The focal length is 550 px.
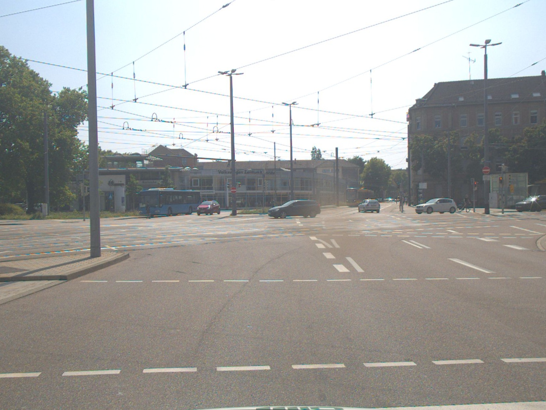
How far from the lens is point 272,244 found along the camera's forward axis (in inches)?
758

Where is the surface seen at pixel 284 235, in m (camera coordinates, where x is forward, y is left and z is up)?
(23.02, -0.46, -1.23)

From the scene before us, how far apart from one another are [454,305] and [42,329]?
18.9 ft

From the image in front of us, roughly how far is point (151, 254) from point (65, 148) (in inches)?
2389

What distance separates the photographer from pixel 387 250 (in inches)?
684

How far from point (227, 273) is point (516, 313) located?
6.24m

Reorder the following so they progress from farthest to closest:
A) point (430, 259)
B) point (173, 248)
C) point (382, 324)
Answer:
point (173, 248)
point (430, 259)
point (382, 324)

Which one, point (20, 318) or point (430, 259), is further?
point (430, 259)

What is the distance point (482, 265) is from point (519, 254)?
3.57 metres

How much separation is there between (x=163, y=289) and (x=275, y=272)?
10.6ft

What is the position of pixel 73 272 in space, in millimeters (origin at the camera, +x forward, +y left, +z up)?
(11127, 4035, -1293)

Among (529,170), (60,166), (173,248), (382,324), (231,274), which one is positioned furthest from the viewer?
(529,170)

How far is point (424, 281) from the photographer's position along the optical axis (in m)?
11.0

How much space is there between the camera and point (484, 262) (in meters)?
14.6

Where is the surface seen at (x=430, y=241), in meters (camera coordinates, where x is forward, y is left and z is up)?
(20.92, -5.98, -1.30)

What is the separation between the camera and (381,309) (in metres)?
8.09

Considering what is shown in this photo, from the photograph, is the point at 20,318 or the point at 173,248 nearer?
the point at 20,318

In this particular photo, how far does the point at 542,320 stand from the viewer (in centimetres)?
730

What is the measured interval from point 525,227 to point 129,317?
2618 cm

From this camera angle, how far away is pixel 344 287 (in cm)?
1021

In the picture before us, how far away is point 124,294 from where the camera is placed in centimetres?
915

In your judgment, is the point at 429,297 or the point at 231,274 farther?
the point at 231,274

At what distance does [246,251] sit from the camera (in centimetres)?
1706
